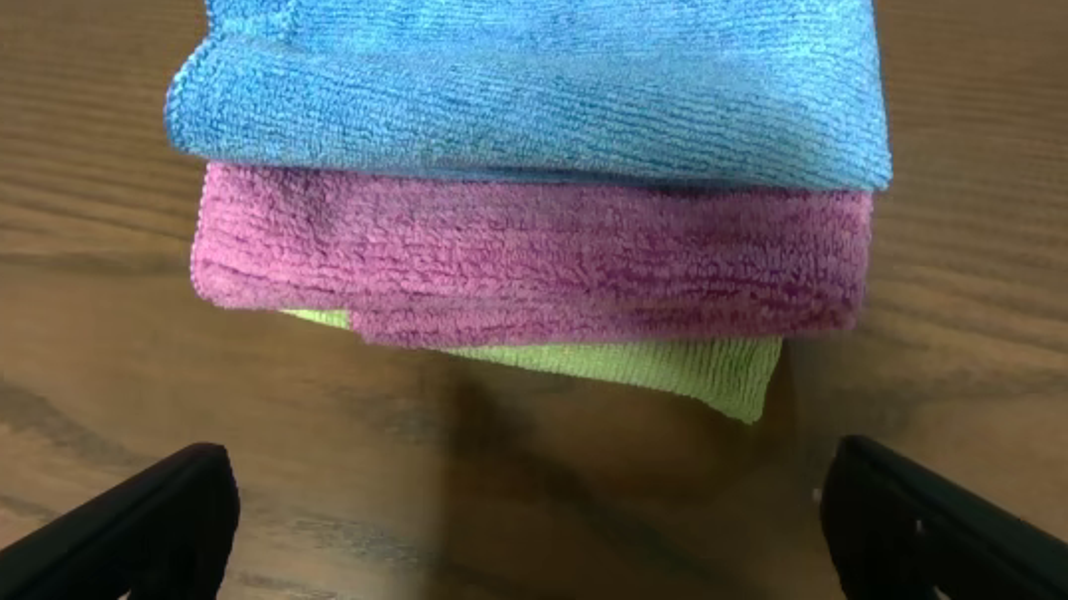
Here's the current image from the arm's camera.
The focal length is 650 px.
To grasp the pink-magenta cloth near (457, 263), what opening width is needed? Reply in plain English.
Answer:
Something like 3.9 cm.
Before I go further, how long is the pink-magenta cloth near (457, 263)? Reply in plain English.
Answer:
Approximately 15.2 cm.
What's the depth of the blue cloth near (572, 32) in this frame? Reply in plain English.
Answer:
14.2 cm or so.
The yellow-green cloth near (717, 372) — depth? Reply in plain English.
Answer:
Close to 16.1 cm.
